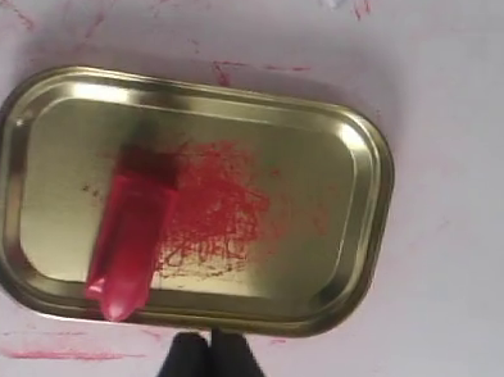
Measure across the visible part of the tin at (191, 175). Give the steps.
Real size ≈ 8.7 cm
Edges: (174, 326), (202, 84)
Size in pixels = √((202 − 174)² + (326 − 84)²) = 244 px
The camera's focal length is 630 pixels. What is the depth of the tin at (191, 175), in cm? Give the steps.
Distance = focal length × real size ÷ size in pixels = 630 × 8.7 ÷ 244 = 22.5 cm
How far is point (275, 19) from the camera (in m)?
0.215
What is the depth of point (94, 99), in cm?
21.2
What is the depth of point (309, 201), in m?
0.228
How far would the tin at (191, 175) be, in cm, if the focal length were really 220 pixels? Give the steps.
Distance = focal length × real size ÷ size in pixels = 220 × 8.7 ÷ 244 = 7.8 cm
